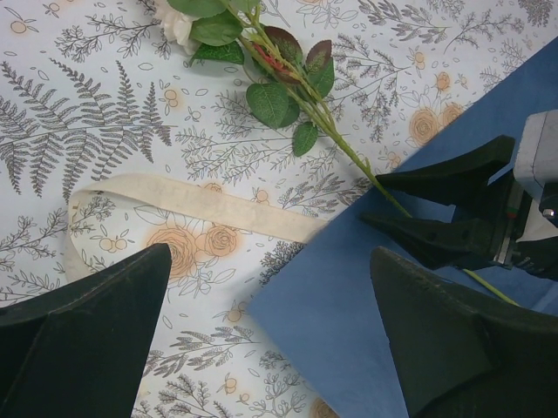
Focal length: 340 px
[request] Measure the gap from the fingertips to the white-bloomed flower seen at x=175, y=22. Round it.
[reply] 20 cm
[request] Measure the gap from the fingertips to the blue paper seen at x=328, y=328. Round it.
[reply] 18 cm
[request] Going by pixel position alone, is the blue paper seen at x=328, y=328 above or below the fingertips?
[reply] below
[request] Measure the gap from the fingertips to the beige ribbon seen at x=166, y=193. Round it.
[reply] 15 cm
